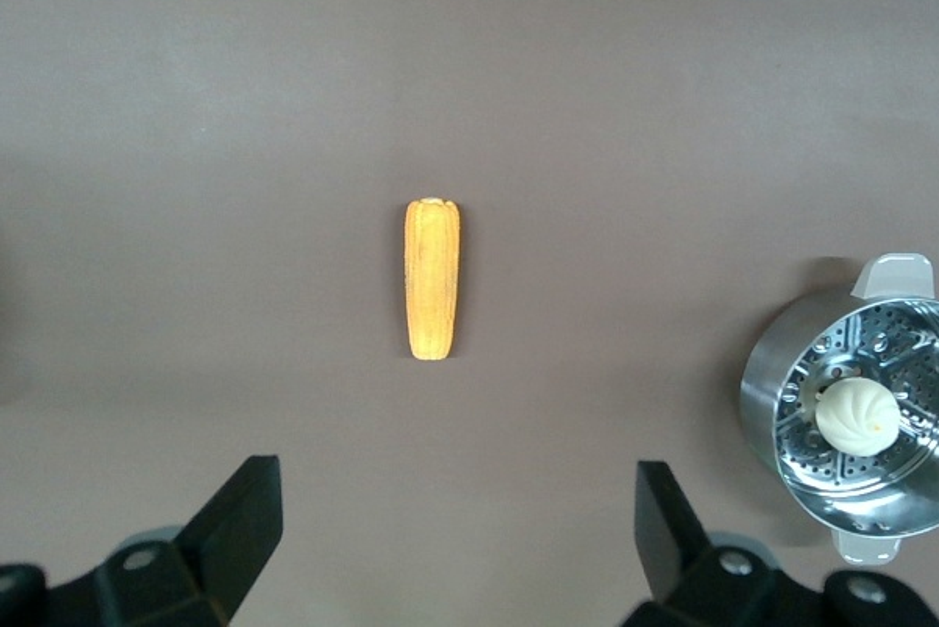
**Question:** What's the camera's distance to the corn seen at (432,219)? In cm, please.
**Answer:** 55.3 centimetres

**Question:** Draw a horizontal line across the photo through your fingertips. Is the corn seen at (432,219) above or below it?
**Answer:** above

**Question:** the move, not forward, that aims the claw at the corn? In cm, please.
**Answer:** left by 5.1 centimetres and up by 4.6 centimetres

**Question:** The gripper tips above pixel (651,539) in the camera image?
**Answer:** yes

